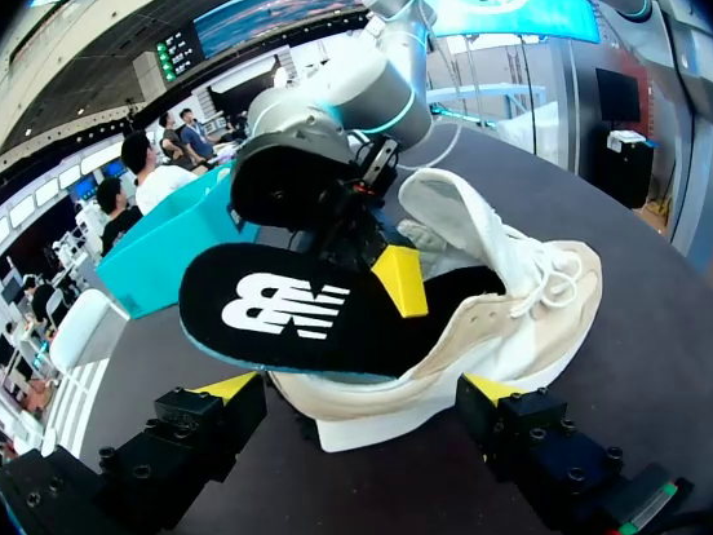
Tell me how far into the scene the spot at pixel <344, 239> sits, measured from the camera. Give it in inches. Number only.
8

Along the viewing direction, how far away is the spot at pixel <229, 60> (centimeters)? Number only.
477

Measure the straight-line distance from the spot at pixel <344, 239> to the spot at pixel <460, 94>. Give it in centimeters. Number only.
212

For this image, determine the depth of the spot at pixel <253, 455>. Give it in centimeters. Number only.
18

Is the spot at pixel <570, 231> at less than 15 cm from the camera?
no

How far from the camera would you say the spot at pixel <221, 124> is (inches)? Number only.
197

